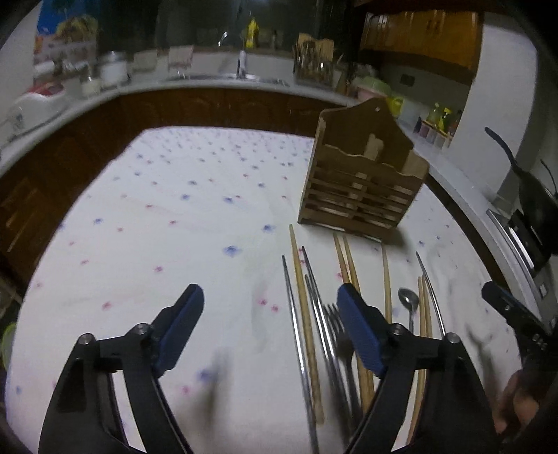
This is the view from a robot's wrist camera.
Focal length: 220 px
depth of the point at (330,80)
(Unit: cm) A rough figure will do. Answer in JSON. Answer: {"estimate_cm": 126}
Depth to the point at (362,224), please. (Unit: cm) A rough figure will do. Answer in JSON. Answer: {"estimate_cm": 27}
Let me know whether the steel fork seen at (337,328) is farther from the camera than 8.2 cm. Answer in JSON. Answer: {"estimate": true}
